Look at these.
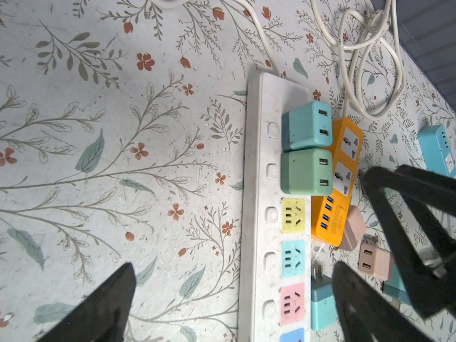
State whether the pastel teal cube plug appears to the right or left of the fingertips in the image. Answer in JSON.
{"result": "right"}
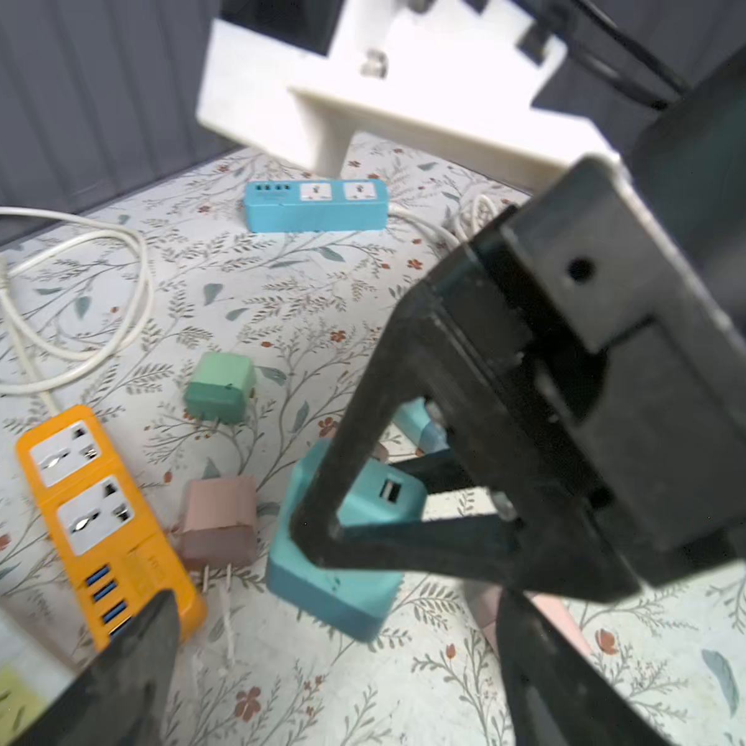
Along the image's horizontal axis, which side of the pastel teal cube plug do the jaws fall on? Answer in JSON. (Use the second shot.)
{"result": "right"}
